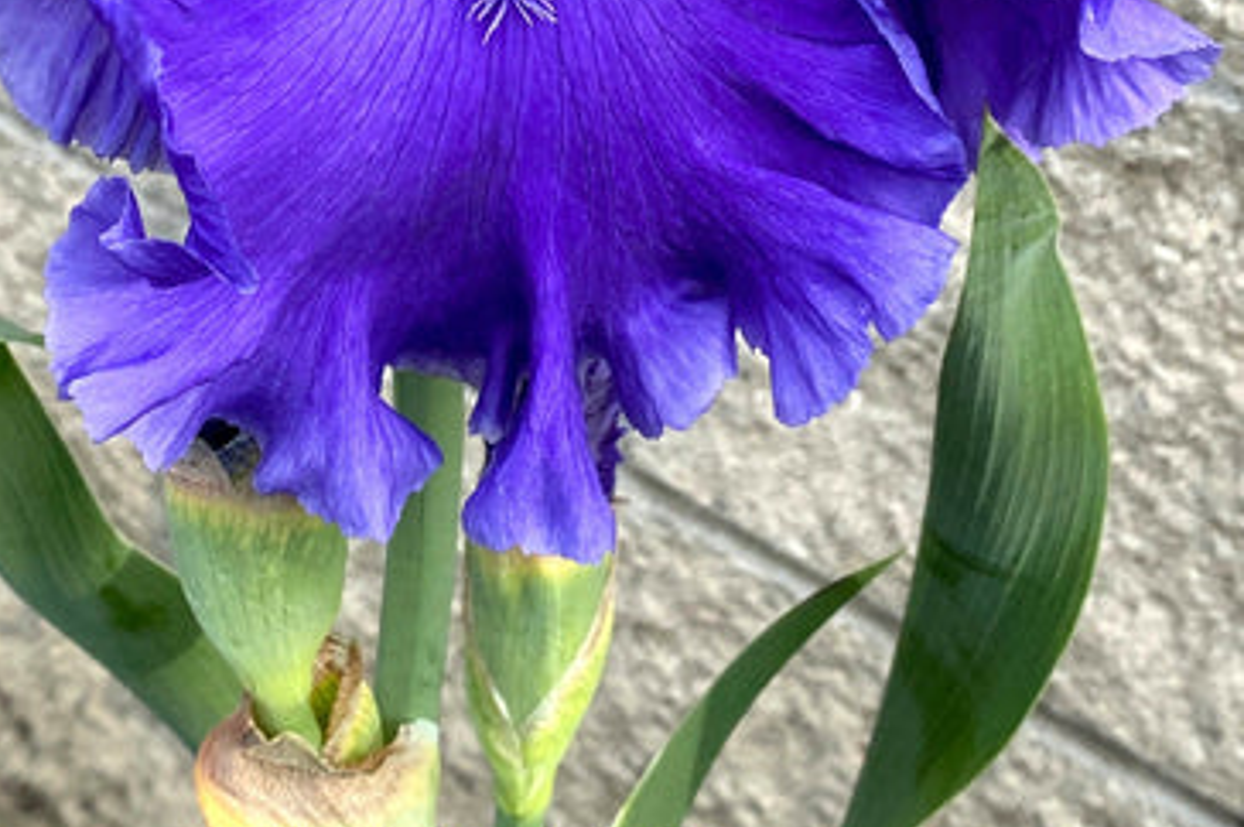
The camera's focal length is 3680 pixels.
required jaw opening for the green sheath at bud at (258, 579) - 2 cm
